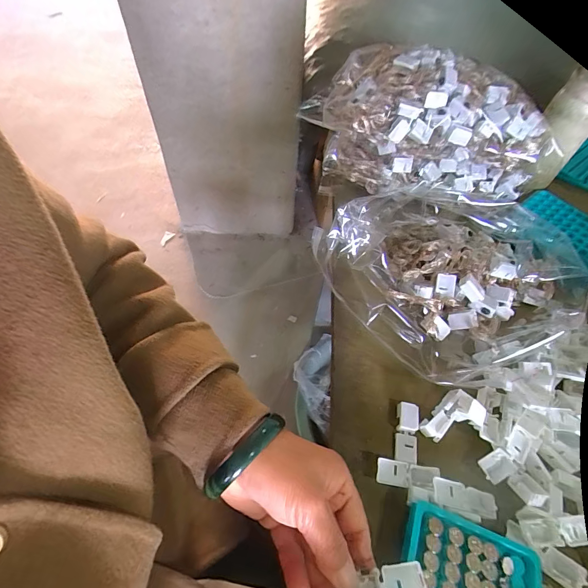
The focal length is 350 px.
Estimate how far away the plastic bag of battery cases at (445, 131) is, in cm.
43.6
